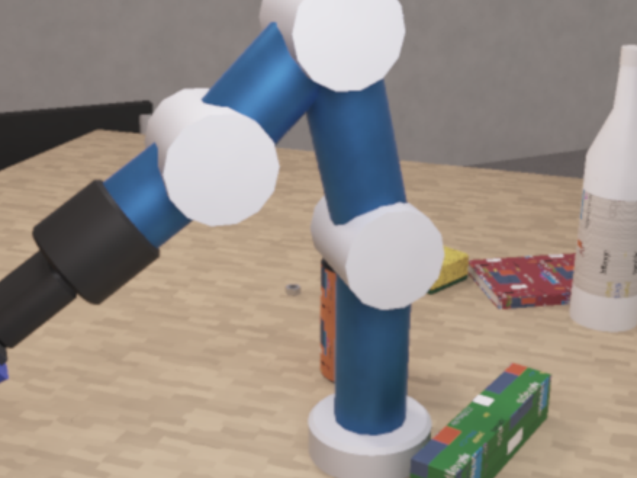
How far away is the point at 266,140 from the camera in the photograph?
0.638 meters

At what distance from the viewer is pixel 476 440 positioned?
0.729 meters

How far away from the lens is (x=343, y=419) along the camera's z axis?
0.764 m

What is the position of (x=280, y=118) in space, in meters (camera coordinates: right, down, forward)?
(-0.026, -0.083, 0.647)

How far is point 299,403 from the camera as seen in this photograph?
87.2cm

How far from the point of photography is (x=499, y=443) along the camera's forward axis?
0.753m

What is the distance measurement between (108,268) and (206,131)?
114 mm

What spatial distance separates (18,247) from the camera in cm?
123.9

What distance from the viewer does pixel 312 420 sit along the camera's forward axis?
0.779 m

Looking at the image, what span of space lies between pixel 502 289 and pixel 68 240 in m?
0.592

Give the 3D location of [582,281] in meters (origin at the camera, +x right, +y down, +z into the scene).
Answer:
(0.288, 0.046, 1.013)

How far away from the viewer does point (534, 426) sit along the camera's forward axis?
32.27 inches

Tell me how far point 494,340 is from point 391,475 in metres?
0.288

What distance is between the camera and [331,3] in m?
0.611

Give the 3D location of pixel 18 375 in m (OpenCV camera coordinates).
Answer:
(-0.290, 0.132, 0.921)
